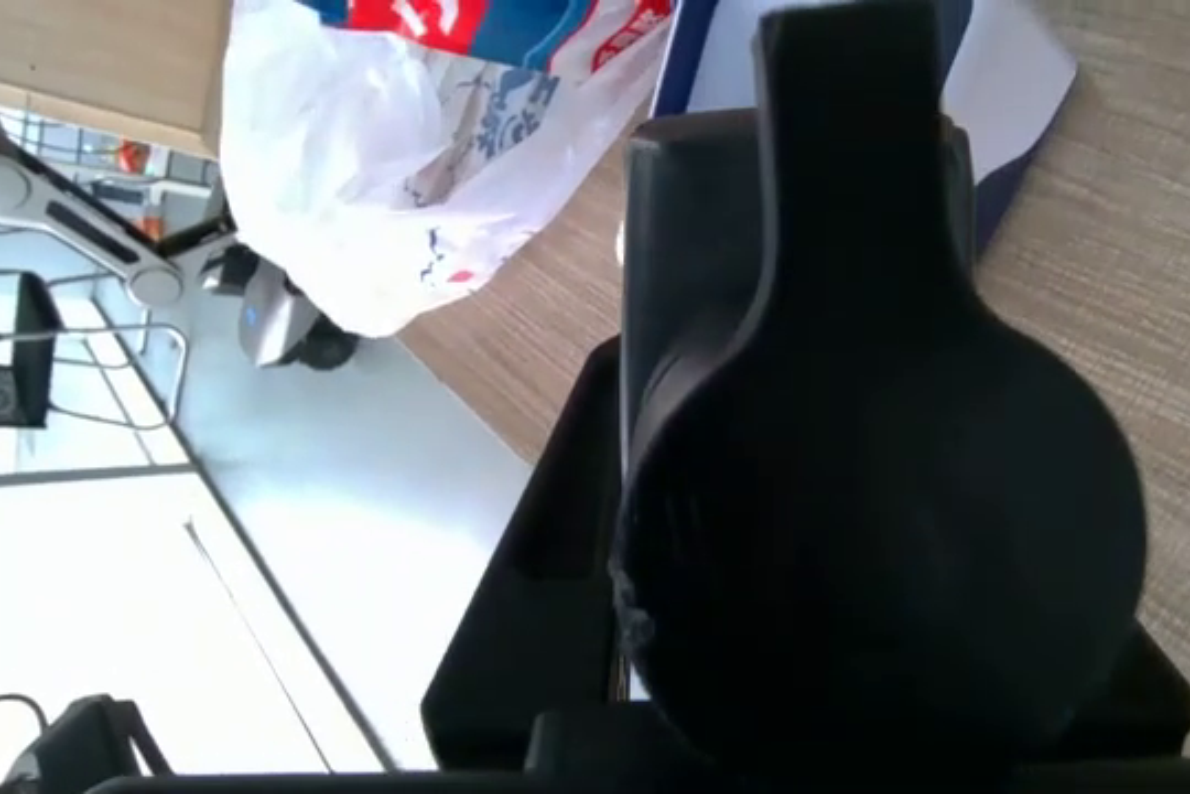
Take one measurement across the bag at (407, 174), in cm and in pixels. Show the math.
True span ≈ 15.1 cm
Edge pixels: (224, 161), (575, 186)
Span in pixels = sqrt((575 - 224)^2 + (186 - 161)^2) = 352 px
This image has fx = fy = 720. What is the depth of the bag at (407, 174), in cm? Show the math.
Distance from the camera = focal length * true span / span in pixels = 720 * 15.1 / 352 = 30.9 cm
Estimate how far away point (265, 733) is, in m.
1.851
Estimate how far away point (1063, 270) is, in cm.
19.3
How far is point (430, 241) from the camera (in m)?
0.303
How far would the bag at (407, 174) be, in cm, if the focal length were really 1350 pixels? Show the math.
Distance from the camera = focal length * true span / span in pixels = 1350 * 15.1 / 352 = 57.9 cm
